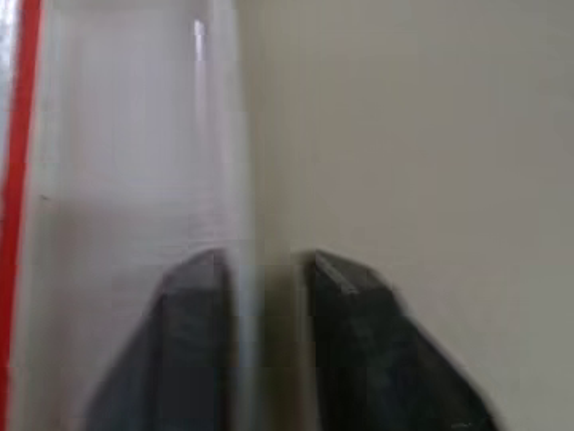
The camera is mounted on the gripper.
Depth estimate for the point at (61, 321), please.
I'd say 96 mm.

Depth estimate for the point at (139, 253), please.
I'd say 103 mm.

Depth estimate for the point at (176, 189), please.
I'd say 109 mm.

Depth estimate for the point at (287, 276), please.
I'd say 104 mm.

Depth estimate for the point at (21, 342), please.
I'd say 93 mm.

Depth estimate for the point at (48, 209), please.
I'd say 106 mm.

